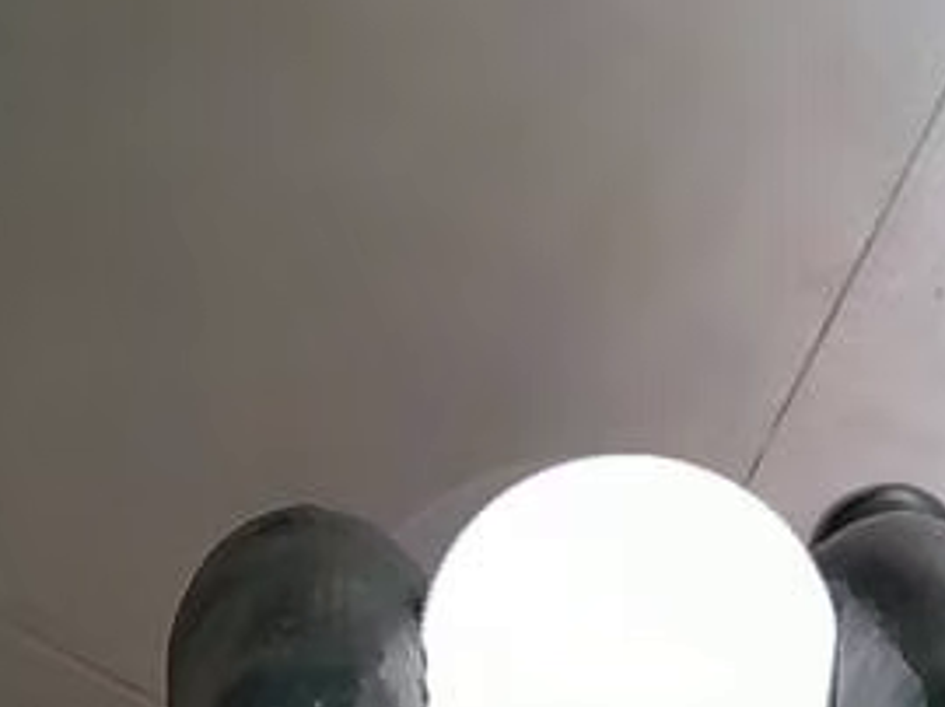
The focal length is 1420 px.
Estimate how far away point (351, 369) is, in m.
0.643
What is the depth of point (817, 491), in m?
0.617
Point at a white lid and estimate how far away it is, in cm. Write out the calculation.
Pixel: (624, 659)
Endpoints: (428, 665), (831, 665)
Span in pixels = 831 - 428 = 403 px
Actual span: about 2.6 cm
Depth = focal length * actual span / span in pixels = 1420 * 2.6 / 403 = 9.2 cm
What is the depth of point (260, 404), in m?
0.653
